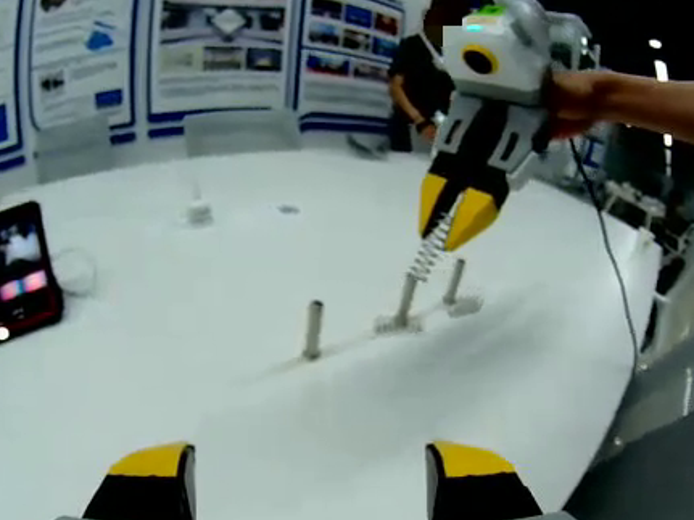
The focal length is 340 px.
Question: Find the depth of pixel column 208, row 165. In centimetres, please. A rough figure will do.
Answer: 93 centimetres.

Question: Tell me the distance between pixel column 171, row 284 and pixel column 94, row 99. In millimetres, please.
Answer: 1925 millimetres.

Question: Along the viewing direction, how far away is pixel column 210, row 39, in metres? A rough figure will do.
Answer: 1.70 metres.

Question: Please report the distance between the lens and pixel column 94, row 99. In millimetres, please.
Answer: 1442 millimetres.

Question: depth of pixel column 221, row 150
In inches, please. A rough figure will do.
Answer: 42 inches.

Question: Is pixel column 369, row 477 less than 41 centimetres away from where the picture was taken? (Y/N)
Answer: Y.

